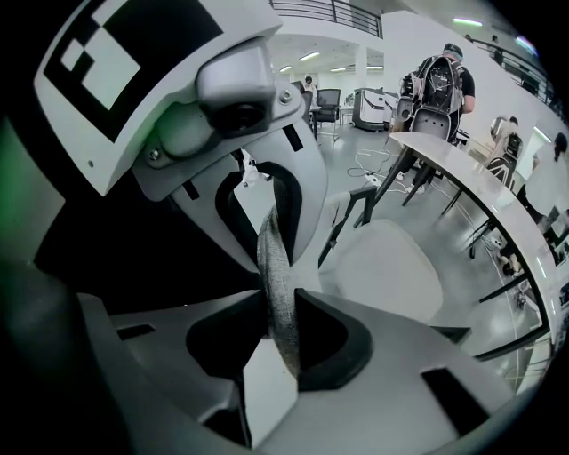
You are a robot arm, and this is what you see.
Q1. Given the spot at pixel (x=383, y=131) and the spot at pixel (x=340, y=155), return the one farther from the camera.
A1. the spot at pixel (x=383, y=131)

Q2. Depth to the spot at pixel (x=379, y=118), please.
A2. 2.44 m

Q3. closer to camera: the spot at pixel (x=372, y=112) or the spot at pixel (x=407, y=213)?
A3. the spot at pixel (x=407, y=213)

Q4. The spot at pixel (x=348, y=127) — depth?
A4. 3.02 m

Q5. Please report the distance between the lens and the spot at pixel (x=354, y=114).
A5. 2.75 m

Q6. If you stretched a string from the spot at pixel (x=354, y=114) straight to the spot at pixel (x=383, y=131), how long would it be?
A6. 0.93 m

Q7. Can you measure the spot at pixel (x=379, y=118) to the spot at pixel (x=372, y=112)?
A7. 0.28 m

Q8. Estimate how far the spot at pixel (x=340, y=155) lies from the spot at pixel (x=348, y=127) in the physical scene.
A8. 2.11 m

